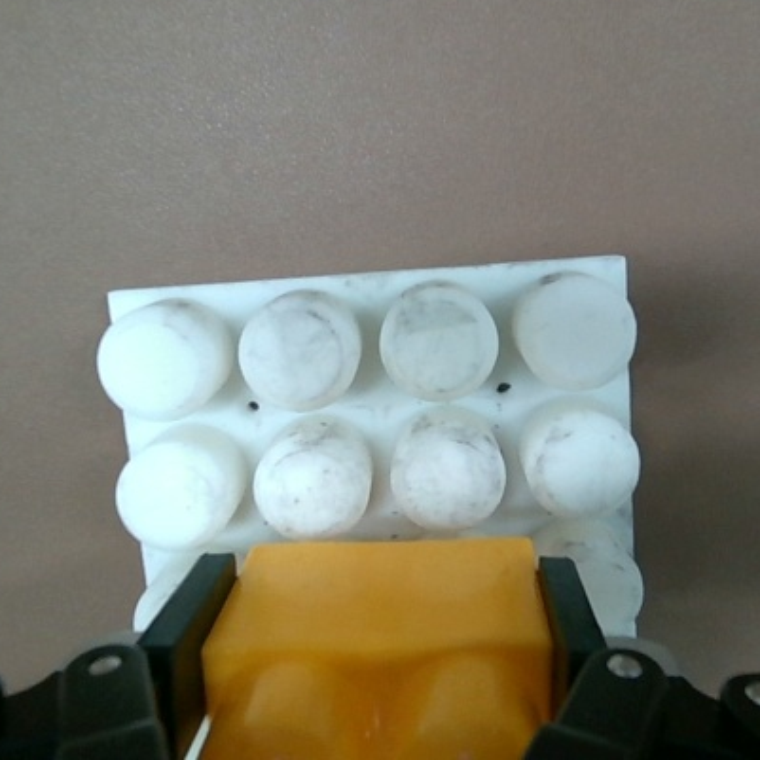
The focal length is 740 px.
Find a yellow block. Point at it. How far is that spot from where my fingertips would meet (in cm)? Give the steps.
Where the fingertips would meet: pixel (386, 591), depth ≈ 16.4 cm
Yellow block: pixel (353, 651), depth ≈ 12.1 cm
Ahead = object depth − fingertip depth = 12.1 − 16.4 = -4.3 cm
Right of the fingertips ≈ -0.3 cm
Down from the fingertips ≈ -0.6 cm
Distance = √(ahead² + right² + down²) = √((-4.3)² + (-0.3)² + (-0.6)²) = 4.4 cm
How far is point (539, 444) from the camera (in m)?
0.174
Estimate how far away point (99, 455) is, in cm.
19.3
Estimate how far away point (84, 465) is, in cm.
19.3
